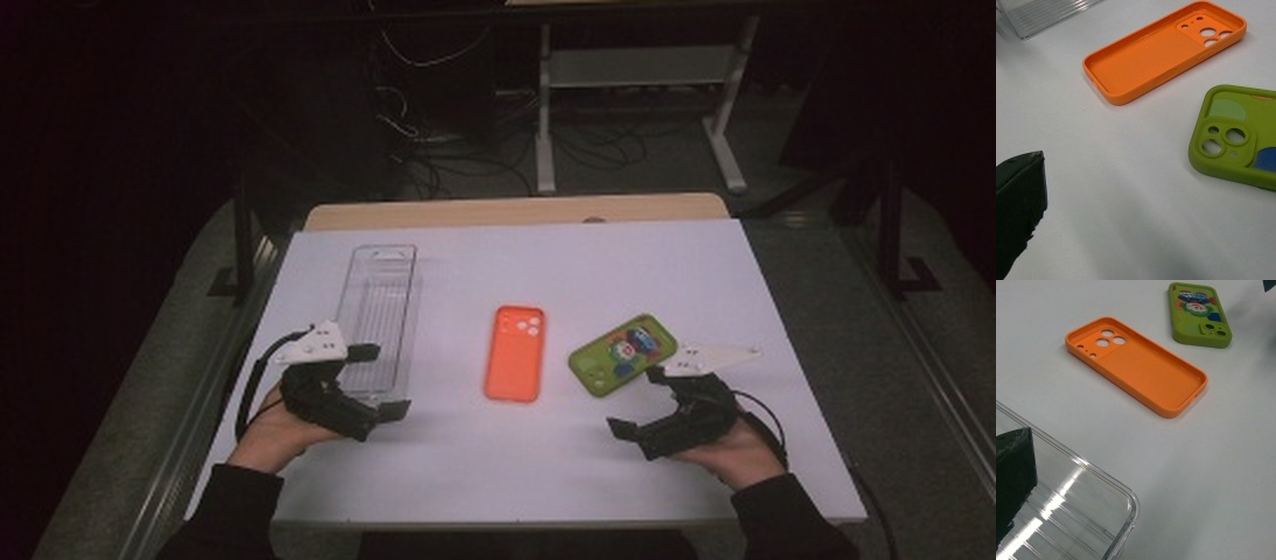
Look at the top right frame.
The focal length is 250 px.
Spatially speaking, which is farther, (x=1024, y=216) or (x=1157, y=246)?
(x=1157, y=246)

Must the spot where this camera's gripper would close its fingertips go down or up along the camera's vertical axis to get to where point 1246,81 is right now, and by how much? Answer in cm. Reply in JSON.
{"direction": "up", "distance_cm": 5.5}

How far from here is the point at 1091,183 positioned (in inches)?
6.91

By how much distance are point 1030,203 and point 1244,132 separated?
13.8cm

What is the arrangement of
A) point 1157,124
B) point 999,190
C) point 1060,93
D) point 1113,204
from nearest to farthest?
point 999,190 < point 1113,204 < point 1157,124 < point 1060,93

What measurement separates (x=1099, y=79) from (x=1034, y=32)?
145 millimetres

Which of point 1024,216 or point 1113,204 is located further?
point 1113,204

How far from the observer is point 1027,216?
2.79 inches

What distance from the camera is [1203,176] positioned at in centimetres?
16.3

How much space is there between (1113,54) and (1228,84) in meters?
0.12

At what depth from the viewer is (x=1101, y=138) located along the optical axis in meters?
0.20

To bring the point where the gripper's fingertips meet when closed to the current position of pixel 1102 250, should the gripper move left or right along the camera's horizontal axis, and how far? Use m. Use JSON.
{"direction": "left", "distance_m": 0.032}

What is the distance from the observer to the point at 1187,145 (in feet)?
0.59

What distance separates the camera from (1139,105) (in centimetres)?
21.1

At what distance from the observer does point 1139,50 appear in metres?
0.26

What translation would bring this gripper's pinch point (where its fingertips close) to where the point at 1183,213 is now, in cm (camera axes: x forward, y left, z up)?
(3.9, -1.6, -3.8)

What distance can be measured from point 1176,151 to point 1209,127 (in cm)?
2.8

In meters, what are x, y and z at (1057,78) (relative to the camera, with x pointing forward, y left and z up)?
(0.254, 0.078, 0.061)

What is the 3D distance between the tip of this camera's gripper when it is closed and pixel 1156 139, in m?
0.08

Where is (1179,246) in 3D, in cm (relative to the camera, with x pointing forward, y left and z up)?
(14.1, -2.5, -6.0)

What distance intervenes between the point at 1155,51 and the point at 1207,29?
0.201 ft

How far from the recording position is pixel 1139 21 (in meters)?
0.29

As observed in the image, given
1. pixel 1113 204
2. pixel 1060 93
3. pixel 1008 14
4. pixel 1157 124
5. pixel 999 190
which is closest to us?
pixel 999 190

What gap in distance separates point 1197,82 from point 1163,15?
0.406ft

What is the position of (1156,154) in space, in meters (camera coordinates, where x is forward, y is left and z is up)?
(0.180, -0.015, -0.010)

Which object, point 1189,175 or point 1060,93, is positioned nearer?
point 1189,175

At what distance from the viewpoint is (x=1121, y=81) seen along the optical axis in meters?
0.23
